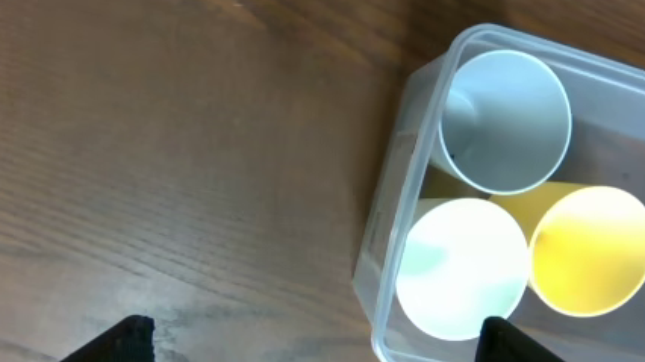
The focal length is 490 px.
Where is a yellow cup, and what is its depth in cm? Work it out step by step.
Location: (585, 223)
Edges: (559, 182), (616, 308)
Size in the image = sqrt((616 - 559)^2 + (308 - 182)^2) = 138 px
Actual size: about 7.7 cm
Depth = focal length * actual size / size in the image = 490 * 7.7 / 138 = 27.3 cm
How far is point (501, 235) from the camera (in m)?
0.268
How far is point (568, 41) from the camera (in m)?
0.362
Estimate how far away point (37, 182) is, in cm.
31.1
